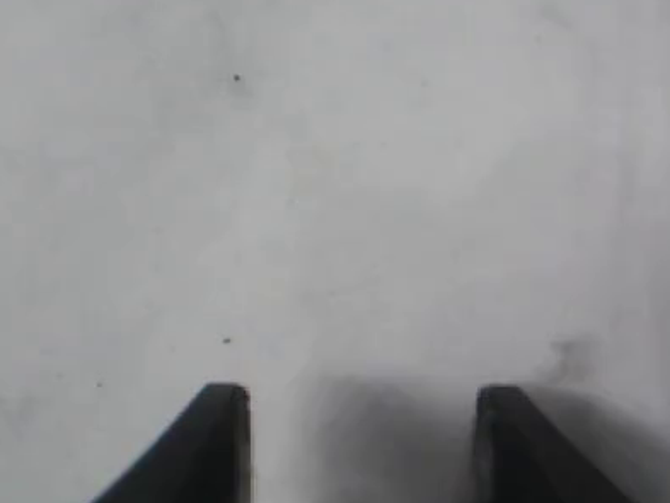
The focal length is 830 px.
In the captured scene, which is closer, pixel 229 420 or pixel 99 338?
pixel 229 420

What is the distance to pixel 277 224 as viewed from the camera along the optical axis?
143mm

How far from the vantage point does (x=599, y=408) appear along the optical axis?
0.396 ft

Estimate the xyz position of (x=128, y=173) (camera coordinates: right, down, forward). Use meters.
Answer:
(-0.038, -0.014, 0.156)

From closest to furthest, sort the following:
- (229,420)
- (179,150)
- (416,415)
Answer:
(229,420) < (416,415) < (179,150)

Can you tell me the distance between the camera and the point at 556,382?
12.3cm

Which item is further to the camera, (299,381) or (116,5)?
(116,5)

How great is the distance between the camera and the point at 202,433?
0.100 meters

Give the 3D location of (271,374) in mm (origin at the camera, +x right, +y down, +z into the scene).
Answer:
(-10, 20, 141)

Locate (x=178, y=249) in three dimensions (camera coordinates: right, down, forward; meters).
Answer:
(-0.028, 0.000, 0.150)

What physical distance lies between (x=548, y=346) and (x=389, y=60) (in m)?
0.053

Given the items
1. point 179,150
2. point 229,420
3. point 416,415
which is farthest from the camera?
point 179,150

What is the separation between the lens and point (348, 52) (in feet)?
0.461

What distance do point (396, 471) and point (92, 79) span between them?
91 millimetres

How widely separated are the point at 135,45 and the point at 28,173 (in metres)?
0.033

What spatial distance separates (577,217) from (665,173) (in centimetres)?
1.4

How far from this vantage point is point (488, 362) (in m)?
0.127

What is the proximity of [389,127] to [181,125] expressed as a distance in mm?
40

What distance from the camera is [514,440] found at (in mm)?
99

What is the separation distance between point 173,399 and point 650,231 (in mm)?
84

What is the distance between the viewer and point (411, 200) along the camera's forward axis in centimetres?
13.4

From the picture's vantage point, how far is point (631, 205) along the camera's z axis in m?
0.121

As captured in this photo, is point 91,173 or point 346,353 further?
point 91,173
